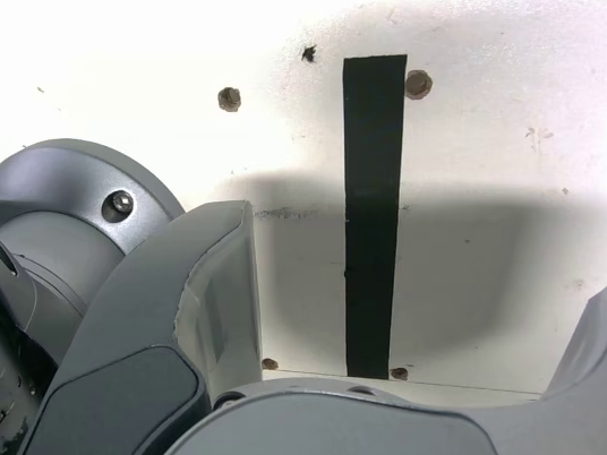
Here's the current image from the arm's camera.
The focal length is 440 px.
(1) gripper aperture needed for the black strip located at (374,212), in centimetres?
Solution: 2.0 cm
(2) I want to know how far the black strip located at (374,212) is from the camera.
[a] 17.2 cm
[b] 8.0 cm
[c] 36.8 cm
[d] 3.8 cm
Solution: [a]
